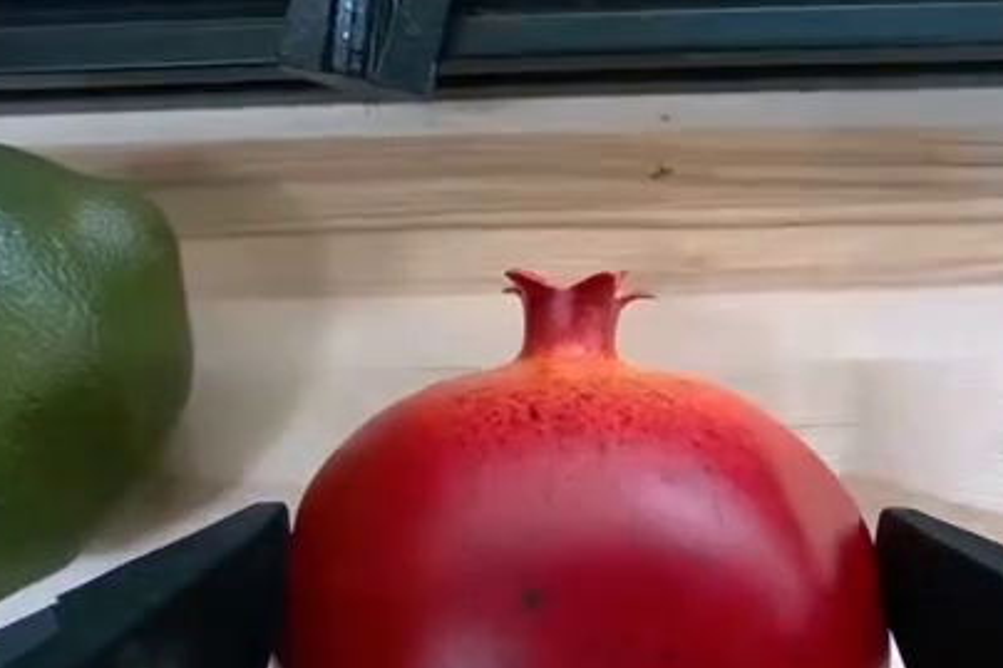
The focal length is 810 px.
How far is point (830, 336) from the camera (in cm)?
14.4
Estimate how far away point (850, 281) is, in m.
0.144
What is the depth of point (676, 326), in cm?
14.5
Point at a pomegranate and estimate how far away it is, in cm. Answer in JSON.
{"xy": [584, 639], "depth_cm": 8.1}
